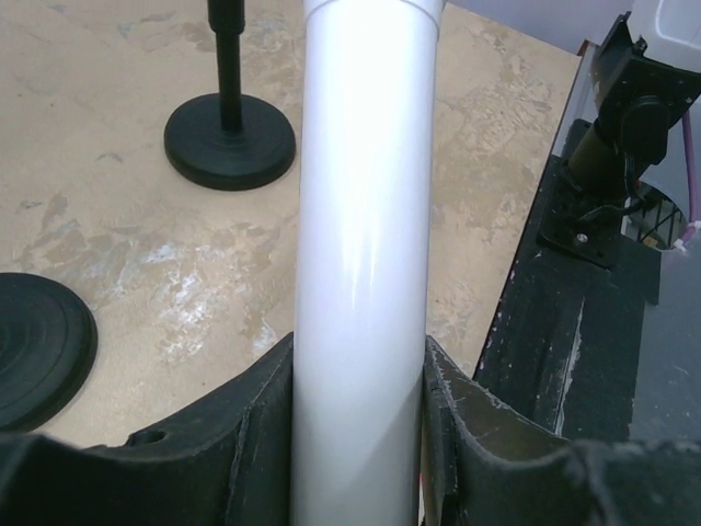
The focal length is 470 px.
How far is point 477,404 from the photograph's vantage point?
0.286ft

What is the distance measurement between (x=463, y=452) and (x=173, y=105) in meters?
0.454

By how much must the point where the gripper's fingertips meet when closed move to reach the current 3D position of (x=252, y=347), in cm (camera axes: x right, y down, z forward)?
(-6.8, 3.1, 17.1)

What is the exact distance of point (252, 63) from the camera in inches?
19.70

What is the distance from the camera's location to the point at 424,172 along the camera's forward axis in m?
0.112

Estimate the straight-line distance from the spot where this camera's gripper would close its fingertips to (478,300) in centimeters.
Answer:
23.7

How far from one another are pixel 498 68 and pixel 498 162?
0.175 m

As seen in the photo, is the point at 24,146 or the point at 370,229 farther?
the point at 24,146

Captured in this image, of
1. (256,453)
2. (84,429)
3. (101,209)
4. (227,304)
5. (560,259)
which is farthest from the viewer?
(560,259)

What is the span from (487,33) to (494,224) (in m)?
0.339

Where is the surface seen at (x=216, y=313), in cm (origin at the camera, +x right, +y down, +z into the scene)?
(-9.1, 3.5, 33.1)

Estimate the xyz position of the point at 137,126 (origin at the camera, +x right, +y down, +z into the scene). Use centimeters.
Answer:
(-18.5, -11.9, 42.5)

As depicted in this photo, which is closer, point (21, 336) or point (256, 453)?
point (256, 453)

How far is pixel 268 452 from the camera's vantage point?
0.095m

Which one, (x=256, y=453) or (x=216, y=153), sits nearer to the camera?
(x=256, y=453)

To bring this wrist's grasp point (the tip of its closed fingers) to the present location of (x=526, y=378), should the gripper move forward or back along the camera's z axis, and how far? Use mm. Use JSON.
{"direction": "forward", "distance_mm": 178}

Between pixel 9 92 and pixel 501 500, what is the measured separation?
0.520 metres

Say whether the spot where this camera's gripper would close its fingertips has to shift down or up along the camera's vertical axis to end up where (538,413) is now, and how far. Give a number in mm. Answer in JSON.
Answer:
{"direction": "down", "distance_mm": 78}

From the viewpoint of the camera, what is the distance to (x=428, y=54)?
0.374 ft

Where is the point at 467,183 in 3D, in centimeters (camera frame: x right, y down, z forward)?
(11.1, -7.5, 43.8)

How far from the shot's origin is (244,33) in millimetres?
531

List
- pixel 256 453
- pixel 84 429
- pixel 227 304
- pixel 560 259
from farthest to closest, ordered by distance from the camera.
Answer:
pixel 560 259 > pixel 227 304 > pixel 84 429 > pixel 256 453

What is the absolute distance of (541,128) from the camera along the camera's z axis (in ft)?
1.659

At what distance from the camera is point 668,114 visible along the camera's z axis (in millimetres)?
337

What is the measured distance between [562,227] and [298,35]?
0.363 meters

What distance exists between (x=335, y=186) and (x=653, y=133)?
354 millimetres

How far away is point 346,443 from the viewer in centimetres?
10.1
